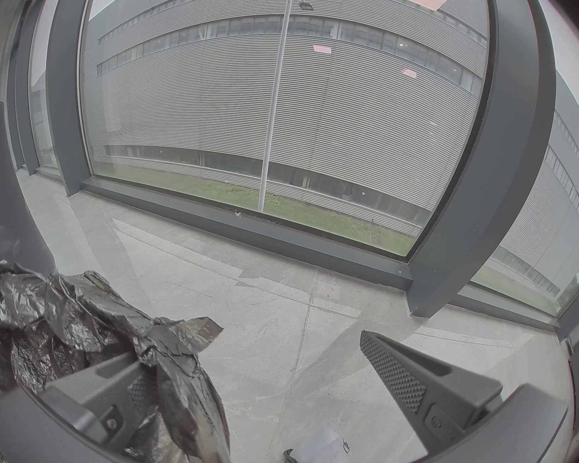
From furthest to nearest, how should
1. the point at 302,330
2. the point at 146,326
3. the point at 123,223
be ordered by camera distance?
the point at 123,223, the point at 302,330, the point at 146,326

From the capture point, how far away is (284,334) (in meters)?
0.307

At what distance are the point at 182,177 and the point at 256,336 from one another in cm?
51.8

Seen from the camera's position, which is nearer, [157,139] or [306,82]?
[306,82]

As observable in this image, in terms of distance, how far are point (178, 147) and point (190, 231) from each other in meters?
0.264

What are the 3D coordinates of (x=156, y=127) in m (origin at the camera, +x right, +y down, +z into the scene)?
(-0.409, -0.339, 0.446)

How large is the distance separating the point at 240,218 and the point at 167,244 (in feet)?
0.687

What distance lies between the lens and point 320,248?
0.462m

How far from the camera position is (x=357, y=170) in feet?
1.367

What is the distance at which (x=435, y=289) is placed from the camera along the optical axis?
0.342 m

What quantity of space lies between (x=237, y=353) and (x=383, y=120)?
0.540 metres

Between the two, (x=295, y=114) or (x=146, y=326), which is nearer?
(x=146, y=326)

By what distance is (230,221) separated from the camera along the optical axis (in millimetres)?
479

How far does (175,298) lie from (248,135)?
41.3 cm

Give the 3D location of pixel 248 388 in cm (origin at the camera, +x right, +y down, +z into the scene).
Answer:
(-5.8, 24.2, 22.0)

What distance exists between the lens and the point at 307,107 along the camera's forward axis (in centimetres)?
36.7

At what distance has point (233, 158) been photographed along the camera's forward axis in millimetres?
463

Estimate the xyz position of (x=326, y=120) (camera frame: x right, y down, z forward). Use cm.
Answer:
(8.7, -24.6, 37.4)

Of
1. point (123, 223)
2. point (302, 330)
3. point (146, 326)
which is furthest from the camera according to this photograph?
point (123, 223)

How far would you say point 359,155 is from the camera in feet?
1.307

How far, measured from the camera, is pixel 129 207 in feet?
1.669

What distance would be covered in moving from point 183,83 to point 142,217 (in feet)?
1.390
